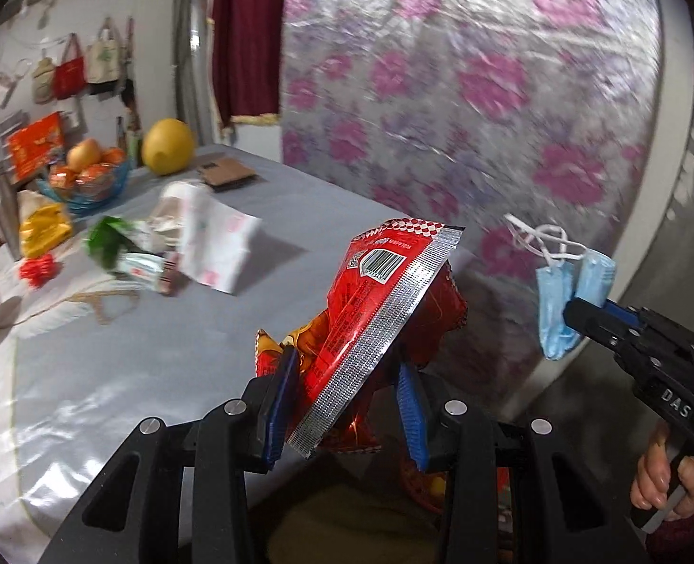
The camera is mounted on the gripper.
Give the pixel coordinates of a green wrapper.
(106, 240)
Checking: how far is the grey worktop located at (108, 354) from the surface at (160, 483)?
approx 232mm
Which of these two is further from the camera: the surface at (249, 79), the surface at (199, 346)?
The surface at (249, 79), by depth.
Find the distance between the surface at (341, 490) and the red snack wrapper located at (384, 298).
Straight line: 234mm.
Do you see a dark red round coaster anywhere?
no
